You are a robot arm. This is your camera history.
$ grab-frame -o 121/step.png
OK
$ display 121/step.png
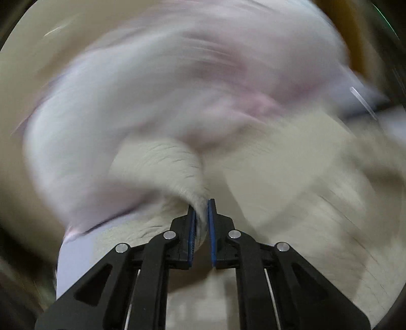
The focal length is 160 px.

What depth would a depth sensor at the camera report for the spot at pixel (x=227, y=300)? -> approximately 11.6 centimetres
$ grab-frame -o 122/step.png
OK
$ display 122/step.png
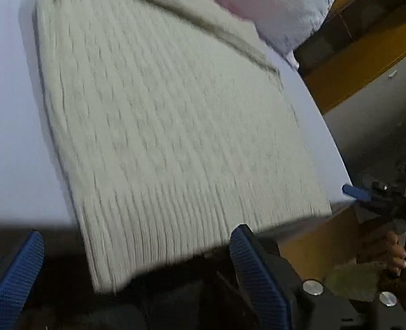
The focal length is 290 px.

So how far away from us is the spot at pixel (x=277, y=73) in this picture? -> approximately 56.4 centimetres
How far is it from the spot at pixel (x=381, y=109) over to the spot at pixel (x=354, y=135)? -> approximately 36.4 centimetres
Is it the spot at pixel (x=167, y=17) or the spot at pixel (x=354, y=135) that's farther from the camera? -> the spot at pixel (x=354, y=135)
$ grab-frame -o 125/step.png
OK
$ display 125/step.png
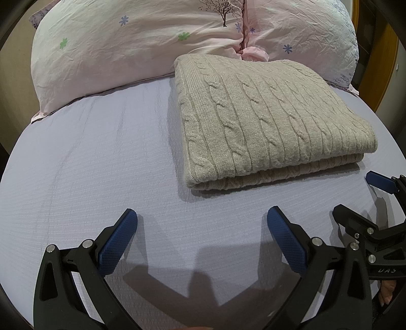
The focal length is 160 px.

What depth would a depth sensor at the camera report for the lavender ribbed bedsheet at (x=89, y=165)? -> approximately 14.1 centimetres
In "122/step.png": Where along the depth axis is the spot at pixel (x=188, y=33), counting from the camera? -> approximately 36.0 centimetres
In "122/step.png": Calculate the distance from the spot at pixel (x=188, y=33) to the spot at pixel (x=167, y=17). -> approximately 3.7 centimetres
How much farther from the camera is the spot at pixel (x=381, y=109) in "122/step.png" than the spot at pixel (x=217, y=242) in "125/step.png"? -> 182.5 centimetres
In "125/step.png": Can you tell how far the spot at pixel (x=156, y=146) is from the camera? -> approximately 15.3 centimetres
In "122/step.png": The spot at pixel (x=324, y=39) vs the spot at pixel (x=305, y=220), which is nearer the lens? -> the spot at pixel (x=305, y=220)
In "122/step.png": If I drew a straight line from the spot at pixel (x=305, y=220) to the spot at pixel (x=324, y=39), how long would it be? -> approximately 173.9 centimetres
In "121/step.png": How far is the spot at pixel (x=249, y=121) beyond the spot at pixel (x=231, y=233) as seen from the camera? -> approximately 16.8 centimetres
